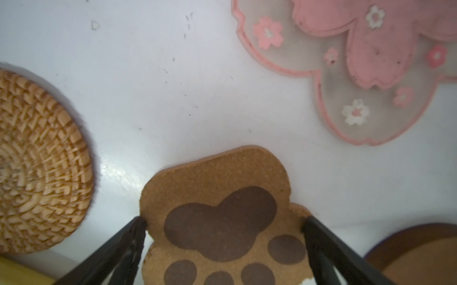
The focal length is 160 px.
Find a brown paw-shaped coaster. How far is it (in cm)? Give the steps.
Pixel: (217, 177)
Edges: (146, 219), (309, 213)
Size in the image = √((309 - 146)² + (219 - 213)²) = 163 px
Physical size ≈ 9.8 cm
Distance = focal length · physical size / size in the image = 160 · 9.8 / 163 = 9.6 cm
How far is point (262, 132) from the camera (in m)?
0.092
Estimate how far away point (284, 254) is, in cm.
10.0
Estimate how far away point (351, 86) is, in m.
0.086
